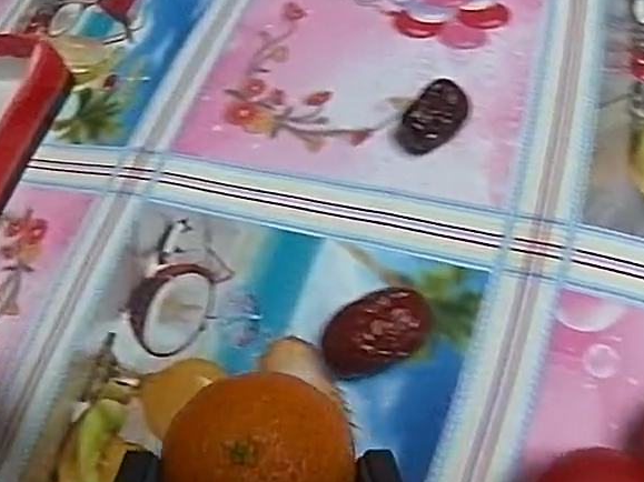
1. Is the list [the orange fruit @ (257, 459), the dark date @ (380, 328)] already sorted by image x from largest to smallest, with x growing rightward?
no
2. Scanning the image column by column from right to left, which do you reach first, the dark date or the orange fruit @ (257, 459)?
the dark date
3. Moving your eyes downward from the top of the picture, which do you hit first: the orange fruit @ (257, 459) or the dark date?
the dark date
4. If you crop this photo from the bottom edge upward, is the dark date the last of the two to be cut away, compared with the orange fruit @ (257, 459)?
yes
